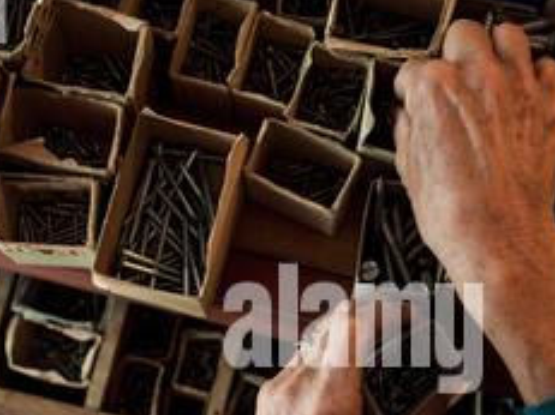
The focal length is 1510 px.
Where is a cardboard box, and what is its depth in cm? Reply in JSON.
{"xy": [126, 200], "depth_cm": 80.9}
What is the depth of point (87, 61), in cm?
84.3
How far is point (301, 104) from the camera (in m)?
0.825
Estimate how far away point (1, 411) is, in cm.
90.7
